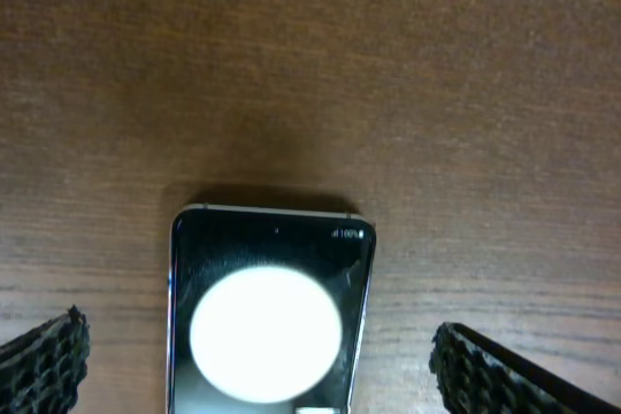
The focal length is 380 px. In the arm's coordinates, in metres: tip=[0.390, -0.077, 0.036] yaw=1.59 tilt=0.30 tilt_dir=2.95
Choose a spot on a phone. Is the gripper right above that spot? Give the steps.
Phone: at (269, 275)
Where the gripper would land: (259, 284)
Error right in the picture ≈ 0.003 m
Error up in the picture ≈ 0.003 m
Picture right, in the arm's axes = (cos(yaw), sin(yaw)) = (cos(1.59), sin(1.59)) = (-0.019, 1.000)
Picture up, in the arm's axes = (-sin(yaw), cos(yaw)) = (-1.000, -0.019)
Move = error right * picture right + error up * picture up = 0.003 * (-0.019, 1.000) + 0.003 * (-1.000, -0.019) = (-0.003, 0.003) m
Target = tip + move = (0.390, -0.077) + (-0.003, 0.003) = (0.387, -0.074) m
Distance to move = sqrt((-0.003)^2 + 0.003^2) = 0.004 m
Lined up (within 0.02 m)? 0.004 < 0.02, so yes
